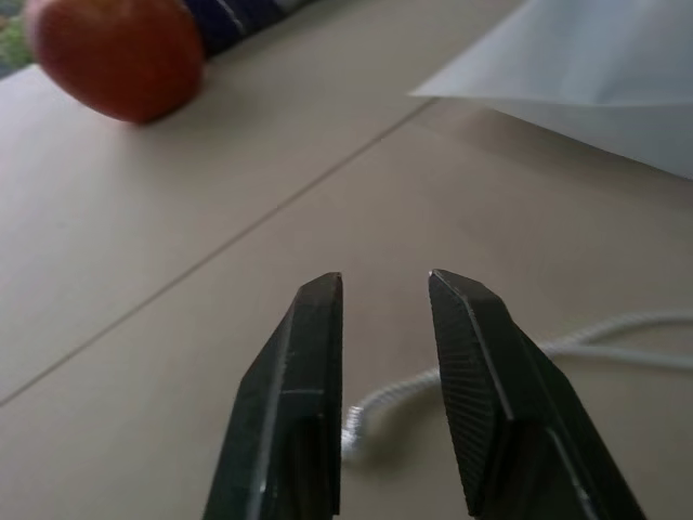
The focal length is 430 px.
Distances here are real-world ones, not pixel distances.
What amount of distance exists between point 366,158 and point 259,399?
0.157m

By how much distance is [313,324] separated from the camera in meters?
0.072

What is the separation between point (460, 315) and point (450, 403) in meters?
0.018

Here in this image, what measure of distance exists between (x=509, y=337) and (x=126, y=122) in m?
0.325

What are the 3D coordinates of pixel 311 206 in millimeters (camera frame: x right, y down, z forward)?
(-15, -24, 190)

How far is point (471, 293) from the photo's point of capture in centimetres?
8.0

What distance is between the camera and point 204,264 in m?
0.183

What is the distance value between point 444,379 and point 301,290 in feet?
0.110

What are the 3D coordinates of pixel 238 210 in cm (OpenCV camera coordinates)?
(-5.0, -2.4, 20.0)

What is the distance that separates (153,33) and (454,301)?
270mm

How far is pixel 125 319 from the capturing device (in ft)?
0.573

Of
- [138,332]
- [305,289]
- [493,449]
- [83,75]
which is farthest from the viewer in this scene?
[83,75]

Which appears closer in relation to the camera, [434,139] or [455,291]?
[455,291]

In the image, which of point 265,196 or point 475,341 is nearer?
point 475,341

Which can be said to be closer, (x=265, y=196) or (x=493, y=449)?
(x=493, y=449)

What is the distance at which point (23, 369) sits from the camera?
0.169m

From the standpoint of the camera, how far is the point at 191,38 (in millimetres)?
283

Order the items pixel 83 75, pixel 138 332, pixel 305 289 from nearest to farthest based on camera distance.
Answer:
pixel 305 289
pixel 138 332
pixel 83 75

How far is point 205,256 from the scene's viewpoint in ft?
0.610

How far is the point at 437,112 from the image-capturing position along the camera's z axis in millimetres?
211

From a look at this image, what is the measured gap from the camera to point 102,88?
266mm

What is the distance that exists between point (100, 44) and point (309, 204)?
0.174 m

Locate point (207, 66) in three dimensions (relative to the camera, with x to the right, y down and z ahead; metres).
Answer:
(-0.110, -0.156, 0.341)
